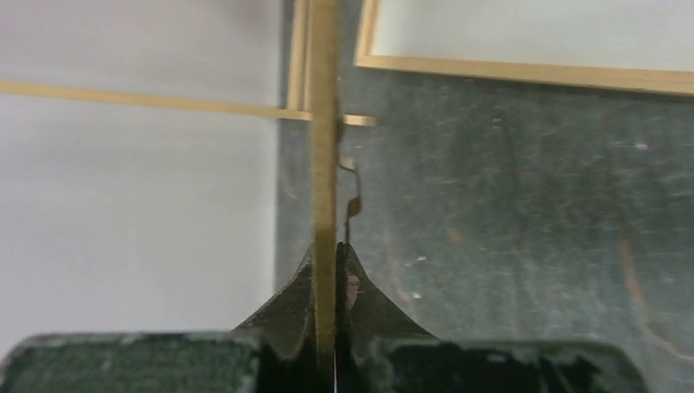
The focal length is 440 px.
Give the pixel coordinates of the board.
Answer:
(323, 108)

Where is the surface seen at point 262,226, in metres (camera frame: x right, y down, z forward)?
(-0.153, 0.055, 0.781)

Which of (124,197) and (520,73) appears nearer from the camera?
(520,73)

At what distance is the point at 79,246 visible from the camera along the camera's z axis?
593 mm

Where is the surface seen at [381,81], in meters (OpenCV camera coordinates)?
(0.044, -0.149, 0.568)

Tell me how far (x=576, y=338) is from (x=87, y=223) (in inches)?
24.18

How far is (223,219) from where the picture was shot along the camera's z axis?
73.0 centimetres

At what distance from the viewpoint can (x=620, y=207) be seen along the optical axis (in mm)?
371

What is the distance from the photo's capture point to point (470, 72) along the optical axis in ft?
1.501

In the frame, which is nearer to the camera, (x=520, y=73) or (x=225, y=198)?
(x=520, y=73)

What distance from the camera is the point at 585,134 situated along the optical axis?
1.277 ft

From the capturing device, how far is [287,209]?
2.422ft

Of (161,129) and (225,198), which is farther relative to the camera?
(225,198)

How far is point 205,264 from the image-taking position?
71.6 centimetres

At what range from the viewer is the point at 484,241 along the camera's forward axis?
0.466 meters

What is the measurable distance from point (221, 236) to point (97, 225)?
0.627 ft

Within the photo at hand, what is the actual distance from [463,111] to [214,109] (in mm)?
310

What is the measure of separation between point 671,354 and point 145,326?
0.657 meters
